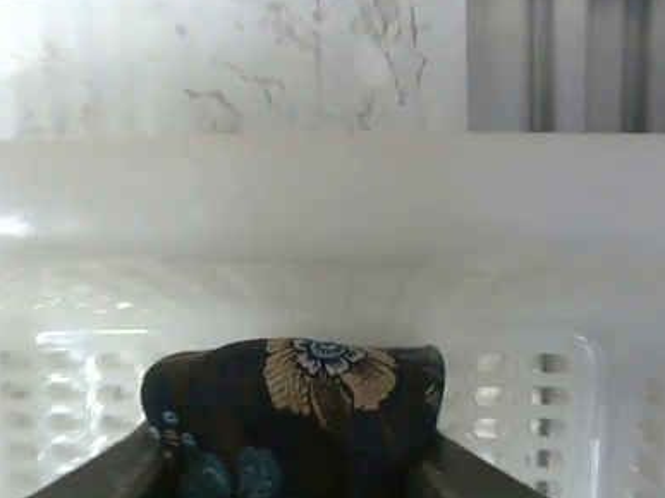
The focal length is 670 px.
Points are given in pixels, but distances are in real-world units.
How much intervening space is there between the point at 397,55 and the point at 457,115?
0.024 m

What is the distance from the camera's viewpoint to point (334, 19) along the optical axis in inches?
7.74

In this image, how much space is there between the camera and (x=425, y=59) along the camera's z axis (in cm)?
19.7

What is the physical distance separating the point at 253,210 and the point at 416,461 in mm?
45

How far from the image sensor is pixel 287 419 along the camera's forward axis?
105 mm

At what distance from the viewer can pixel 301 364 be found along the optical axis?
0.350 feet

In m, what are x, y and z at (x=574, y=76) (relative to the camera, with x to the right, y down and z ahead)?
(0.068, -0.048, 0.198)

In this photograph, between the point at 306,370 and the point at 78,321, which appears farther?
the point at 78,321

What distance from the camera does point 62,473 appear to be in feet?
0.667

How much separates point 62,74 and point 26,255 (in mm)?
118

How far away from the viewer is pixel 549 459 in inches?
8.03

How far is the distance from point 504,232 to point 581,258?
0.042 feet

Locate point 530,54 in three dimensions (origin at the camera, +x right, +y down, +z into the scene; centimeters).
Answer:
(5.5, -5.4, 19.8)

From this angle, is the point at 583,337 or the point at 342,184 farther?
the point at 583,337

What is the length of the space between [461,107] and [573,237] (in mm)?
103

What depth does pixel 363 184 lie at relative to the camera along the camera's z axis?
0.323 feet

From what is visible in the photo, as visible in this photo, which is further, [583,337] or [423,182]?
[583,337]

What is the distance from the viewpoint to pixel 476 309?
20.0cm

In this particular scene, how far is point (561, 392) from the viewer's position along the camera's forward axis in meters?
0.203

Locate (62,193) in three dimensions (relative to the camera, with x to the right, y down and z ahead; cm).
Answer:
(-3.9, -0.8, 9.6)

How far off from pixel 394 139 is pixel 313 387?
4.0 centimetres
